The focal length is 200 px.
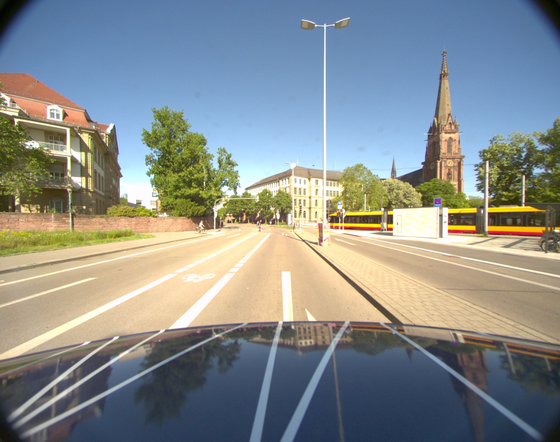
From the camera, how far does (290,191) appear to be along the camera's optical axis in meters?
76.6

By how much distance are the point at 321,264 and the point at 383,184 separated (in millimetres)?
70656

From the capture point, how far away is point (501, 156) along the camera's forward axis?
4179 cm

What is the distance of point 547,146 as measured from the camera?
38.3m

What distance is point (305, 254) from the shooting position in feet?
32.0

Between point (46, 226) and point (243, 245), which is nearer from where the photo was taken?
point (243, 245)

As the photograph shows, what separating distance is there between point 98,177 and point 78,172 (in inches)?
207

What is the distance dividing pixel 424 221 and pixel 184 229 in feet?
101

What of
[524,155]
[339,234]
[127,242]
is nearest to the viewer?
[127,242]

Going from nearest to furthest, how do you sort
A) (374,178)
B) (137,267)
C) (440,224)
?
(137,267), (440,224), (374,178)

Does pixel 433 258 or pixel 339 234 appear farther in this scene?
pixel 339 234

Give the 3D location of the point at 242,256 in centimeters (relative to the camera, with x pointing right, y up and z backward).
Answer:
(-191, -164, -966)

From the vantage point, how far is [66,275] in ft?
22.6

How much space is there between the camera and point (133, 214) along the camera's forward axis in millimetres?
24159

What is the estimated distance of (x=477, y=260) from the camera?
8.45m

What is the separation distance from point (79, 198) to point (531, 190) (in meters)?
76.2

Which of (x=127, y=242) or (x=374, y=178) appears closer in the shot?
(x=127, y=242)

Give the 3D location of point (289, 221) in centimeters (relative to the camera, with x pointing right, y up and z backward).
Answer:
(294, 75, -6851)

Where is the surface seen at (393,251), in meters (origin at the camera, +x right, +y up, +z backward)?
(6.15, -1.57, -10.73)

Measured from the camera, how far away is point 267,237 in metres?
20.4

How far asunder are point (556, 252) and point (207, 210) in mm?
38216

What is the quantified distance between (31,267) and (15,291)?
11.0 feet

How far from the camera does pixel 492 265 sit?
7.57 m
